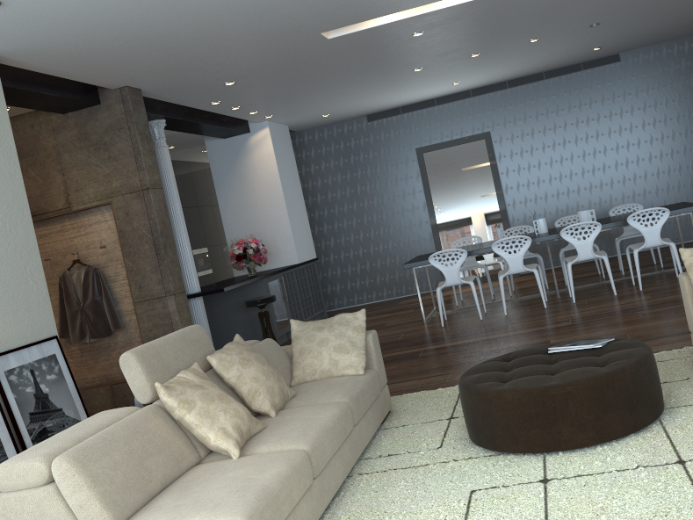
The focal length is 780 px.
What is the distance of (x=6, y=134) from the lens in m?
5.46

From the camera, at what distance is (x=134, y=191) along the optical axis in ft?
24.0

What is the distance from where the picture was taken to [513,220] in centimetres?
1206

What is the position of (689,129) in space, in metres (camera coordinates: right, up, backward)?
(5.09, 1.94, -11.33)

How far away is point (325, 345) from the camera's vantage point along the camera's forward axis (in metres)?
4.98

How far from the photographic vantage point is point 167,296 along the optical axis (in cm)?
732

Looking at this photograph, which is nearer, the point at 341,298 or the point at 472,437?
the point at 472,437

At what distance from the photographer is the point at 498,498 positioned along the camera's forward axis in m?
3.35

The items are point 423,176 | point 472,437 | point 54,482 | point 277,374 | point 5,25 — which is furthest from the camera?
point 423,176

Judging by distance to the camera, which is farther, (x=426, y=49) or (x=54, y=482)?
(x=426, y=49)

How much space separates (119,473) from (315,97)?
743cm

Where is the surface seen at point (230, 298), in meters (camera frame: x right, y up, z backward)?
(-1.46, -0.48, -9.90)

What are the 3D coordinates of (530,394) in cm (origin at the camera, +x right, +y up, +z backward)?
(89, -65, -373)

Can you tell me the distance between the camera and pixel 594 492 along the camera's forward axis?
3187 mm

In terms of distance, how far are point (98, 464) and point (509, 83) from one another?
33.2ft

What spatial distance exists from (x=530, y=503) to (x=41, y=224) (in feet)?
19.5

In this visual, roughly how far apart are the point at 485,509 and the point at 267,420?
134 centimetres

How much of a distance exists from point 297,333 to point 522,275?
7.43 m

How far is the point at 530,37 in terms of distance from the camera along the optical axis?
8.84m

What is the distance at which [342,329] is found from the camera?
16.6 feet

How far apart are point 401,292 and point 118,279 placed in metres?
5.93

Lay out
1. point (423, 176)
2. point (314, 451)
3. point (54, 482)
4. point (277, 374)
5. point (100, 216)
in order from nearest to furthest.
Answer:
point (54, 482)
point (314, 451)
point (277, 374)
point (100, 216)
point (423, 176)

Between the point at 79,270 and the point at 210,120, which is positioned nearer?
the point at 79,270
